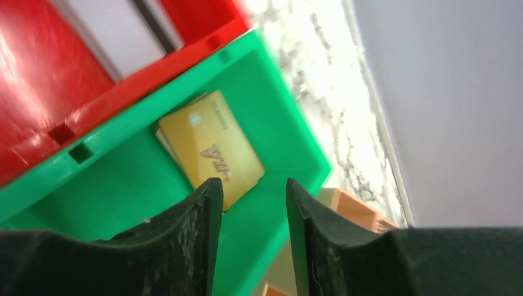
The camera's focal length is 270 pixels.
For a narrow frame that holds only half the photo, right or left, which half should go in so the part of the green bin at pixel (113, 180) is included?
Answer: Left.
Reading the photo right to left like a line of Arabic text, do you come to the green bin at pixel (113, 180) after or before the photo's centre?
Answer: After.
